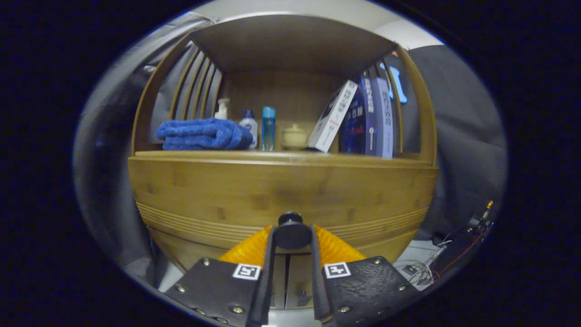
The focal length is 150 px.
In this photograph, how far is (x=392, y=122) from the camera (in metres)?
0.305

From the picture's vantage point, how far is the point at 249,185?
0.155 meters

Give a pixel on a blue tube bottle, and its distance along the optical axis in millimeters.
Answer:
[268,127], 420 millimeters

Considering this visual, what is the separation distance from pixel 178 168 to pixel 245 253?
14.2 centimetres

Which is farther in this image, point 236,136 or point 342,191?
point 236,136

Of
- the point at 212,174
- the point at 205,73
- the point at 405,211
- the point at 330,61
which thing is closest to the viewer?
the point at 212,174

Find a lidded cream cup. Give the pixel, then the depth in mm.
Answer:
(294, 136), 408 mm

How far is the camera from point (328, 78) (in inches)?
19.31

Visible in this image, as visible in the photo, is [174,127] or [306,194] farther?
[174,127]

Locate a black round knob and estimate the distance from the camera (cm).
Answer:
[291,232], 12.5 cm

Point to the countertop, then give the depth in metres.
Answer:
[281, 156], 0.164 metres

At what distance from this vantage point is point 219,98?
461mm

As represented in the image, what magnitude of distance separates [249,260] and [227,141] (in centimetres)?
19.6

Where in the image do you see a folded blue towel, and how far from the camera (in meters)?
(201,134), 0.200 meters

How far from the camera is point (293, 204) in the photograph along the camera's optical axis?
0.163 m

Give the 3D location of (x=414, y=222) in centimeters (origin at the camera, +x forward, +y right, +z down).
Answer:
(19.5, 23.1, 11.7)

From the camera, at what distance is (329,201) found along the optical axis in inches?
6.59

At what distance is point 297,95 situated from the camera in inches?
19.45

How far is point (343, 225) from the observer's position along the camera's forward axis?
174 mm

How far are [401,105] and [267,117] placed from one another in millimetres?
756

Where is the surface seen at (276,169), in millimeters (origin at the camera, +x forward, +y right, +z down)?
(156, -18, 0)

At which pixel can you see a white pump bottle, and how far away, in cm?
(222, 109), 40.2 cm

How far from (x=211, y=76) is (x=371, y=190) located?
0.577m
